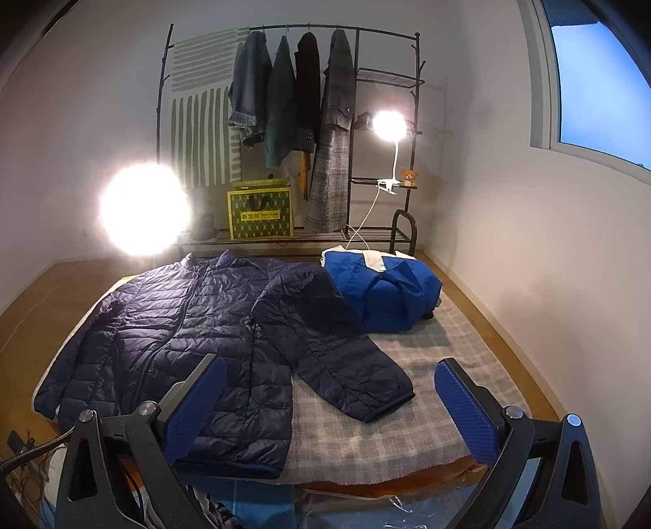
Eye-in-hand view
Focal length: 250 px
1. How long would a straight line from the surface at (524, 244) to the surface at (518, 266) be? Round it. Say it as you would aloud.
Eleven centimetres
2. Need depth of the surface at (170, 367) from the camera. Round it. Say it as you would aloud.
Thirty-six centimetres
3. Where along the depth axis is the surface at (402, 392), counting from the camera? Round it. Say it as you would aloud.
Thirty-seven centimetres
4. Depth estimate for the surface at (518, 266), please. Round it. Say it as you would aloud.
Eighty-eight centimetres
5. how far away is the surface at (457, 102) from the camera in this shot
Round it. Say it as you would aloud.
One hundred sixteen centimetres
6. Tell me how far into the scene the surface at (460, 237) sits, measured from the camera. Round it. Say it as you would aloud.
One hundred thirty-six centimetres
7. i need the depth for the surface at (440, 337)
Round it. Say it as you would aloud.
Fifty-three centimetres
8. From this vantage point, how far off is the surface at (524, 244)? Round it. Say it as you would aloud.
Eighty-three centimetres
